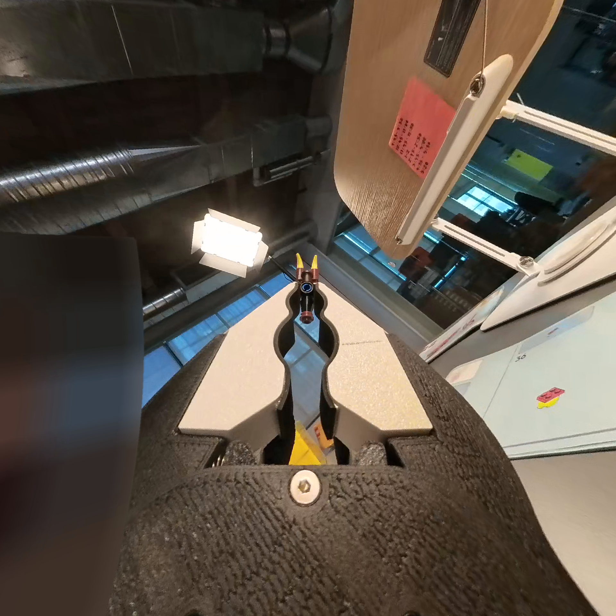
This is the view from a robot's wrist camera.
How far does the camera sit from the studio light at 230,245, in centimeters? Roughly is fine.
127 centimeters
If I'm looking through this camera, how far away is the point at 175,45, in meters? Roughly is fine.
1.57 meters
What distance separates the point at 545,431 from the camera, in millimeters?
122 millimeters
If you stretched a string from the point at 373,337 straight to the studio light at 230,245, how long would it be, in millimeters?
1285 millimeters
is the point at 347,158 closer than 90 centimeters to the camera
Yes
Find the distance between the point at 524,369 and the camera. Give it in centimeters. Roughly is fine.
18 centimeters
